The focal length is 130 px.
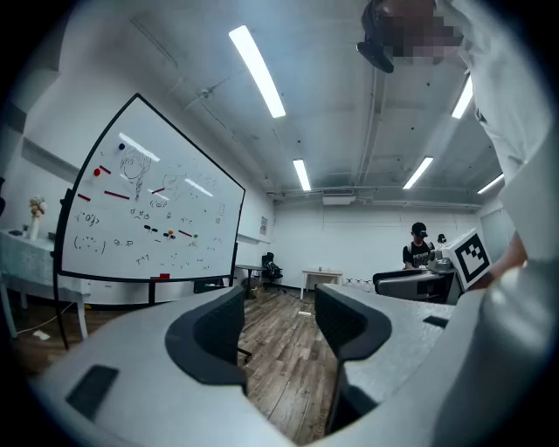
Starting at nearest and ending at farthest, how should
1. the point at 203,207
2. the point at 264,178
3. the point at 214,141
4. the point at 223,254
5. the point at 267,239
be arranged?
the point at 203,207 → the point at 223,254 → the point at 214,141 → the point at 264,178 → the point at 267,239

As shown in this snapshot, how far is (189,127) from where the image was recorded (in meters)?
1.680

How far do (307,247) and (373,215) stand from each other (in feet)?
8.242

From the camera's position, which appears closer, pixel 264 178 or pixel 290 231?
pixel 264 178

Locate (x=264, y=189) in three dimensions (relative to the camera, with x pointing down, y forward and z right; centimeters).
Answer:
(-106.4, 423.2, -54.4)

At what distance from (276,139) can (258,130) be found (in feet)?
1.368

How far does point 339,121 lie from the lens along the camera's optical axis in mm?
2037

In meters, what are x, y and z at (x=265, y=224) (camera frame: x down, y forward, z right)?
(0.087, 4.376, -0.525)

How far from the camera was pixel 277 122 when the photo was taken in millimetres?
2171

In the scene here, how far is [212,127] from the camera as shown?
196.4 cm

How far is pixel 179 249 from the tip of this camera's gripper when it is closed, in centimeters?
89.1

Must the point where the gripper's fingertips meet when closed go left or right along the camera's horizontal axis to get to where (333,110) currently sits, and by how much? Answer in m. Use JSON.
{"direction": "right", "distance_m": 0.922}

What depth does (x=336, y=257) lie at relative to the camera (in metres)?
3.955

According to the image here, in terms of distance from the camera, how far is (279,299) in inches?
116.75

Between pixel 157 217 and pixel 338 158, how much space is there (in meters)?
3.592

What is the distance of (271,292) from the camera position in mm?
3463

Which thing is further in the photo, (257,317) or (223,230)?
(257,317)

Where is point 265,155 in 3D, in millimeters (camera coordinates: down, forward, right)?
(-1628, 3014, -384)

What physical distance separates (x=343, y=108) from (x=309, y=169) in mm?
1863

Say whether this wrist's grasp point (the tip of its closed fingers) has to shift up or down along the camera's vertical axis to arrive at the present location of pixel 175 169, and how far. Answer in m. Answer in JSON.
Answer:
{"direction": "up", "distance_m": 0.376}

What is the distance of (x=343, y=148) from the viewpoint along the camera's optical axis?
2665mm

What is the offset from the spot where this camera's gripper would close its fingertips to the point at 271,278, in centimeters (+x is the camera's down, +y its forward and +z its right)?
(177.1, 391.5, -31.5)

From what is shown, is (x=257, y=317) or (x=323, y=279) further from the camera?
(x=323, y=279)

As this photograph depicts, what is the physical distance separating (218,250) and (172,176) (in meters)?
0.666

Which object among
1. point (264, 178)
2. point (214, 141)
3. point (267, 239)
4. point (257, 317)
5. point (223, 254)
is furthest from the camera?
point (267, 239)

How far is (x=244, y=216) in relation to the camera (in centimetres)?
330.8

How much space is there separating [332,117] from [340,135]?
1.596 ft
